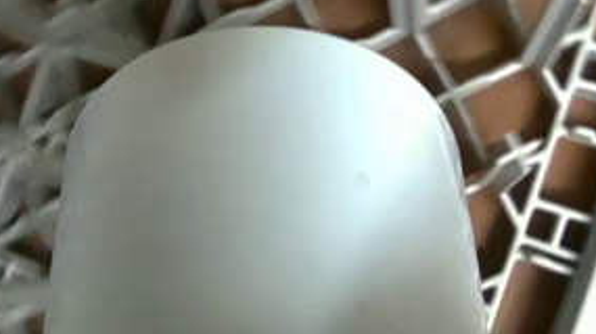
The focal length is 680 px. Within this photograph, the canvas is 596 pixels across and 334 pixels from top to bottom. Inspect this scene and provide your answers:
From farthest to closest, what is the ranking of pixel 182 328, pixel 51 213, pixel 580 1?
pixel 51 213
pixel 580 1
pixel 182 328

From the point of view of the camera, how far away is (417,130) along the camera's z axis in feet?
0.32

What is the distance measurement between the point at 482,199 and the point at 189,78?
21.0 centimetres

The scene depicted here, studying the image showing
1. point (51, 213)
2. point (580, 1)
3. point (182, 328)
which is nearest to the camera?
point (182, 328)

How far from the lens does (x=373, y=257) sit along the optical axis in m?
0.08

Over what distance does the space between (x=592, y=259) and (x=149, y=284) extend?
0.728 ft

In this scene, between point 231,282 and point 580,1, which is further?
point 580,1

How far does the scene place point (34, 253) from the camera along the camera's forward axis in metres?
0.31

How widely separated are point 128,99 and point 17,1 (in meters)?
0.26

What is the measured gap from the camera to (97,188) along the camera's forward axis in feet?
0.30

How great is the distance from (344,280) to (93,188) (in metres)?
0.04

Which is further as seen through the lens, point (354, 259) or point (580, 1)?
point (580, 1)

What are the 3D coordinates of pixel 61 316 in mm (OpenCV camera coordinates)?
(-31, 20, 88)

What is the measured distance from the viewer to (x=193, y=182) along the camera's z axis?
0.280 feet

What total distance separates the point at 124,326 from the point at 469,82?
0.23m

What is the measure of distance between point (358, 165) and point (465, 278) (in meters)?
0.02

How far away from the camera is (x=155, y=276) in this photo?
8.1 centimetres

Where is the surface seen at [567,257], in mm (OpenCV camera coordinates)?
(106, 36, 269)

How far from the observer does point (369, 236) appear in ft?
0.27

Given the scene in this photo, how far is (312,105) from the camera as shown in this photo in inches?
3.55

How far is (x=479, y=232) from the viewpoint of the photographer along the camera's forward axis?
0.28m

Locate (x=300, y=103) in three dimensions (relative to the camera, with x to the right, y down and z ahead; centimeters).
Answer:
(0.0, -0.8, 9.0)

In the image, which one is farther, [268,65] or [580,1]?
[580,1]
